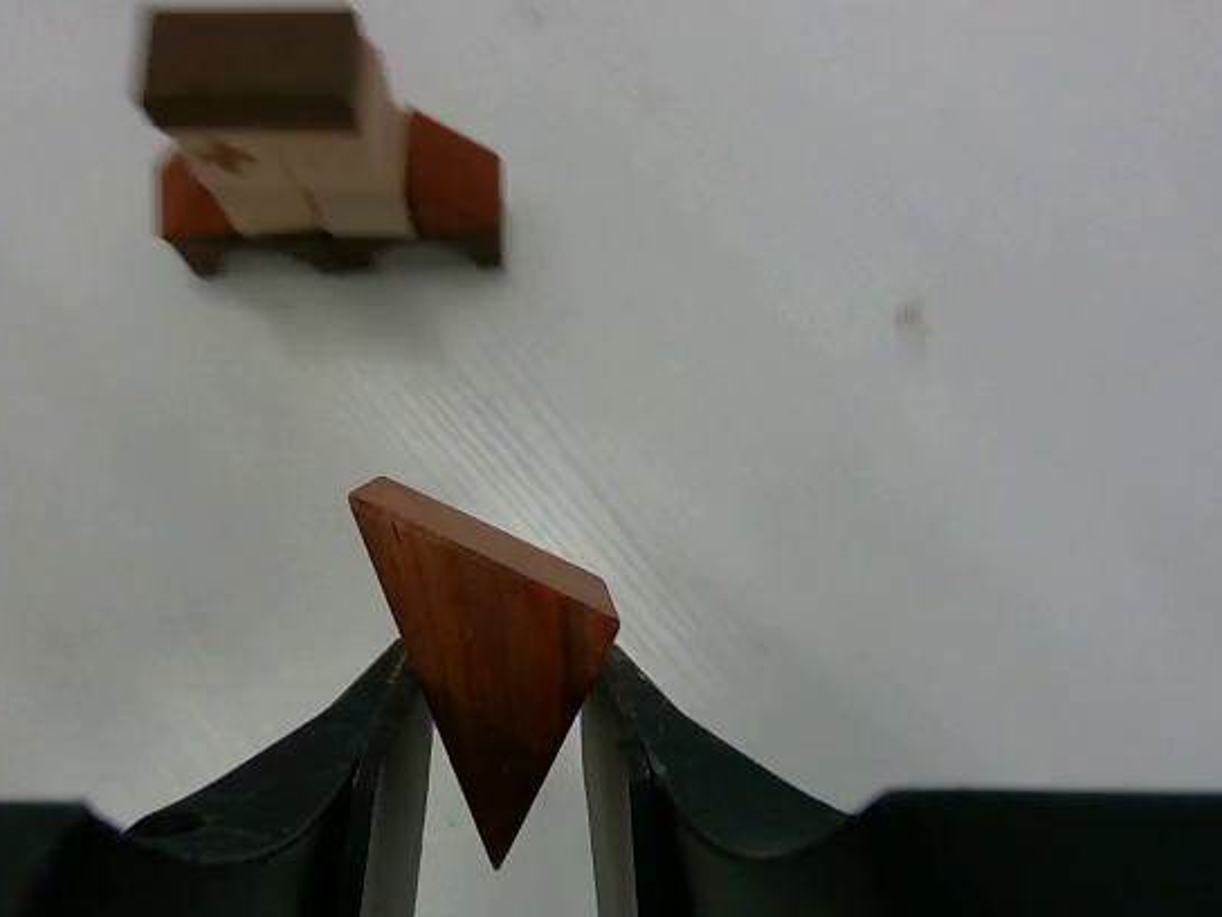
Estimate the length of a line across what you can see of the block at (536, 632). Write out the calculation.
Actual size ≈ 2.9 cm
Endpoints: (419, 680), (611, 602)
Size in the image = √((611 - 419)² + (680 - 602)²) = 207 px
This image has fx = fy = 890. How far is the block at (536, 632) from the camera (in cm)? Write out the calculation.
Depth = focal length · actual size / size in the image = 890 · 2.9 / 207 = 12.5 cm
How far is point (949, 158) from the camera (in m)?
0.322
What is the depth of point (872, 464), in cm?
30.5
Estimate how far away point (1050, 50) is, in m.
0.327
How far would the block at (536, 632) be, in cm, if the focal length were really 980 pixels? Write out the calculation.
Depth = focal length · actual size / size in the image = 980 · 2.9 / 207 = 13.7 cm
